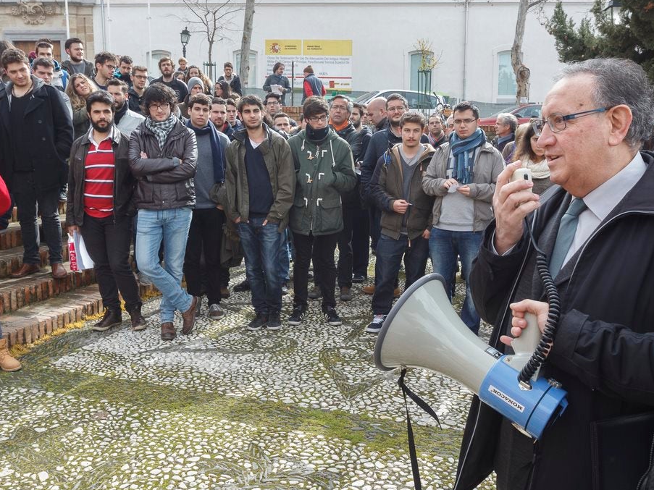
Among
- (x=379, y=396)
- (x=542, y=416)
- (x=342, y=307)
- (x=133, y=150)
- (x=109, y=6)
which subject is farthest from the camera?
(x=109, y=6)

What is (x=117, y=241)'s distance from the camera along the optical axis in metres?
6.15

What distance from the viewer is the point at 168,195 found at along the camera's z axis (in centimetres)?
598

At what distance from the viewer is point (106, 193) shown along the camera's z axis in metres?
6.11

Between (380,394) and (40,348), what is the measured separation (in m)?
2.86

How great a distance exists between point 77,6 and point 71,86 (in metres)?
21.2

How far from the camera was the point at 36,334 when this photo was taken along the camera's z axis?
19.5ft

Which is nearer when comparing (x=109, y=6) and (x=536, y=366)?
(x=536, y=366)

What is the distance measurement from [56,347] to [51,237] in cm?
158

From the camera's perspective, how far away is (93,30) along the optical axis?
88.9ft

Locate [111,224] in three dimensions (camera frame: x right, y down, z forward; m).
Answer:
(-1.88, -0.18, 6.17)

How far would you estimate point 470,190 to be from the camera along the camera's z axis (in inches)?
230

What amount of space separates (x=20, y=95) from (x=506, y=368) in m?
6.31

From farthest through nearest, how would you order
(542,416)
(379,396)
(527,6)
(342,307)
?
(527,6) → (342,307) → (379,396) → (542,416)

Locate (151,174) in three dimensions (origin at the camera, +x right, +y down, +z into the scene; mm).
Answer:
(-1455, -585, 5869)

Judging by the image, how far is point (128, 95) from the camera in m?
8.63

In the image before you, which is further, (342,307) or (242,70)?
(242,70)

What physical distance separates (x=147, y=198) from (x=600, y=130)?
465 centimetres

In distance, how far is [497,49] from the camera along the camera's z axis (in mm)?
25546

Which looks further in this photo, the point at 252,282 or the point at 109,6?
the point at 109,6

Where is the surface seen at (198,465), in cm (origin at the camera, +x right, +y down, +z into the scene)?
(-68, 117, 379)

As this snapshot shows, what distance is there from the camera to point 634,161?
193cm

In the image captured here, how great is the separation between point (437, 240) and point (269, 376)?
1.99 meters
